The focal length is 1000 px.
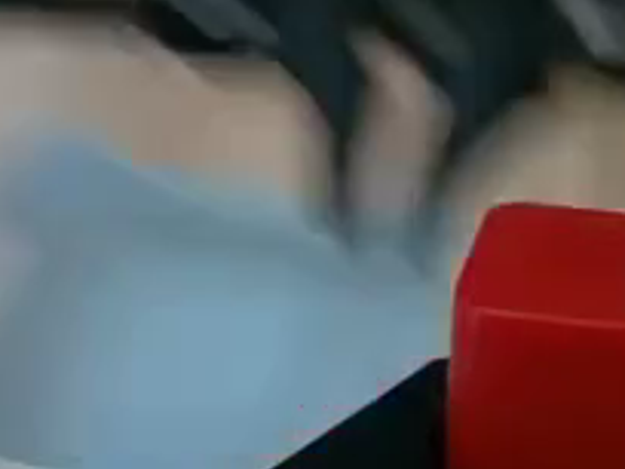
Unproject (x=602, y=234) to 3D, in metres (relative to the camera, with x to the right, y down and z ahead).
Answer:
(0.026, 0.000, 0.089)

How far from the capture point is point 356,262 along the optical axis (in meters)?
0.453

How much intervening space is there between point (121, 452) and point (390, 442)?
1.244 ft

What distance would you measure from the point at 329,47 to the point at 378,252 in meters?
0.145

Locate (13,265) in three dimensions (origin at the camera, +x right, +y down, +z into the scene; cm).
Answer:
(-13.3, 1.4, 51.3)

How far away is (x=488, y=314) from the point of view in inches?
2.96

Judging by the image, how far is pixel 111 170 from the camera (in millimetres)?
497

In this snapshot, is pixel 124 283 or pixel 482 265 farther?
pixel 124 283

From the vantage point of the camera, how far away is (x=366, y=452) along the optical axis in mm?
82

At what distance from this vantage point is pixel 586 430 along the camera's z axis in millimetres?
75

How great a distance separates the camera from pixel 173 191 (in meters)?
0.459

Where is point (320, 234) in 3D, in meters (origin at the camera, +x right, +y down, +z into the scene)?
(0.005, 0.000, 0.441)

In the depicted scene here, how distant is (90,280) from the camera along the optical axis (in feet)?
1.622

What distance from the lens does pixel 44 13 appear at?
1.985 feet

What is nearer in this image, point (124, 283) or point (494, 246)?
point (494, 246)

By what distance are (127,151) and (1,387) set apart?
0.130 m

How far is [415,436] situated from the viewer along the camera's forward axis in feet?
0.280

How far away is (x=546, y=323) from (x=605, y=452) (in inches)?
0.46

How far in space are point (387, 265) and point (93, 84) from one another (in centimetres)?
21.0
